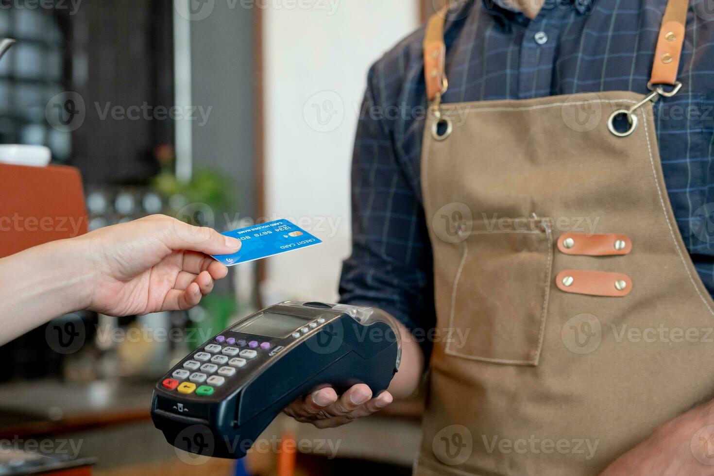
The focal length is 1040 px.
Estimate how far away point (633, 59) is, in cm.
76.1
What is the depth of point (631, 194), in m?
0.739
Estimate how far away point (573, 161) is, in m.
0.765
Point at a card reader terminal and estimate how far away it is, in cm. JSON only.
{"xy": [271, 372], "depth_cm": 63.3}
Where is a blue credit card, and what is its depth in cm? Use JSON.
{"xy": [267, 241], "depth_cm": 70.8}
